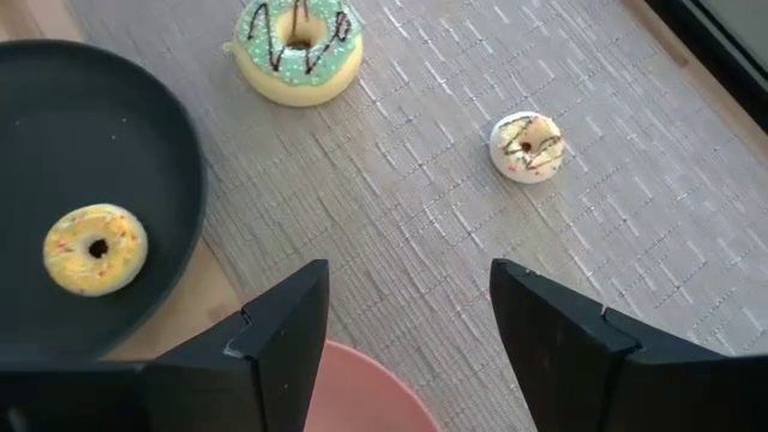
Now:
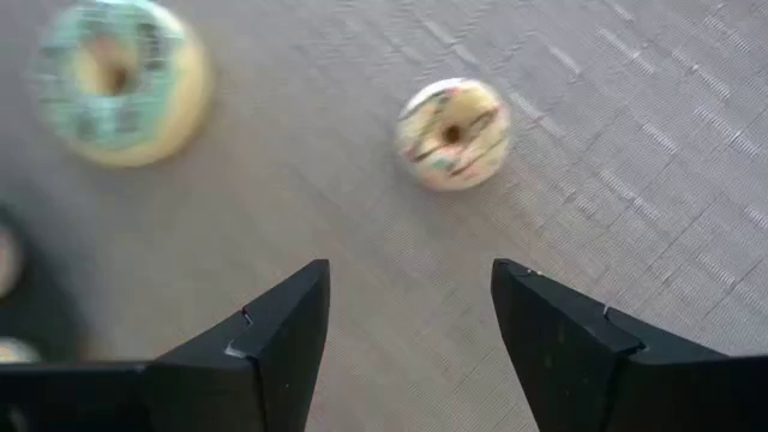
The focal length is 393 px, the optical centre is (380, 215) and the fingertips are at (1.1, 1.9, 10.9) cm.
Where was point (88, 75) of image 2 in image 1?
[282, 32]
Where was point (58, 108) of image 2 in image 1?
[259, 43]
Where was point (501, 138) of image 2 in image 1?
[560, 154]
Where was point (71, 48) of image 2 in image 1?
[279, 10]
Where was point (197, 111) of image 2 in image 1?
[348, 80]
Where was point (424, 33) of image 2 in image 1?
[511, 83]
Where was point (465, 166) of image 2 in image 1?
[537, 165]
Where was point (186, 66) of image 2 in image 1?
[358, 47]
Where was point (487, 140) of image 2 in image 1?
[552, 153]
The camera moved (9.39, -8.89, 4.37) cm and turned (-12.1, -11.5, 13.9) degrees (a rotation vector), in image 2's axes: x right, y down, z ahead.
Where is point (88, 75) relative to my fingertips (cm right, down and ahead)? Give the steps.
Same point in image 1: (282, 32)
Lens distortion: small
With the camera's turn undone = (282, 32) rotated by (12.1, 11.5, -13.9) degrees = (301, -47)
Parallax in x = 301 - 88 = 213 px
Pixels from centre = 301 - 380 = -79 px
Depth = (focal length * move right - pixels from centre * move ahead) / parallax = (393 * 9.39 - (-79) * 4.37) / 213 = (3690.27 - (-345.23)) / 213 = 4035.5 / 213 = 18.9 cm
Right of the camera: about -14.3 cm
Down from the camera: about -6.9 cm
Offset = (right, down, depth) - fingertips = (-14.3, -6.9, 18.9) - (1.1, 1.9, 10.9) = (-15.4, -8.8, 8.0) cm
Would the fingertips close on that exact spot? no
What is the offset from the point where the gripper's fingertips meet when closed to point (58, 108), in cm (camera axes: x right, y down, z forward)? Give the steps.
Same point in image 1: (259, 43)
Lens distortion: small
With the camera's turn undone = (259, 43) rotated by (12.1, 11.5, -13.9) degrees = (282, -25)
Parallax in x = 282 - 58 = 224 px
Pixels from centre = 282 - 380 = -98 px
Depth = (focal length * move right - pixels from centre * move ahead) / parallax = (393 * 9.39 - (-98) * 4.37) / 224 = (3690.27 - (-428.26)) / 224 = 4118.53 / 224 = 18.4 cm
Right of the camera: about -15.3 cm
Down from the camera: about -5.1 cm
Offset = (right, down, depth) - fingertips = (-15.3, -5.1, 18.4) - (1.1, 1.9, 10.9) = (-16.4, -7.0, 7.5) cm
Would the fingertips close on that exact spot? no
